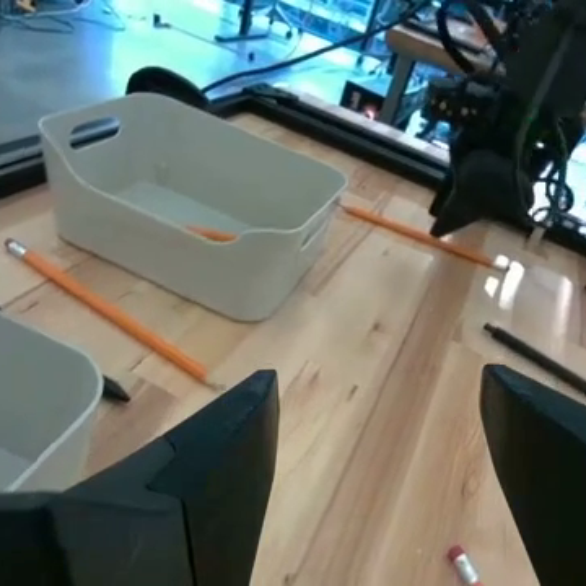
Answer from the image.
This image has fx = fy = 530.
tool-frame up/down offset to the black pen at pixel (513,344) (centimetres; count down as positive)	+12.9
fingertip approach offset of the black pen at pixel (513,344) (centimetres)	30.1
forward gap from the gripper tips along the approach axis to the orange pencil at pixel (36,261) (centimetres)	24.3
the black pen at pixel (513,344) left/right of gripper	right
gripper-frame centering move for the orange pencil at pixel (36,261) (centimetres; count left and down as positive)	(+20.8, +4.1)
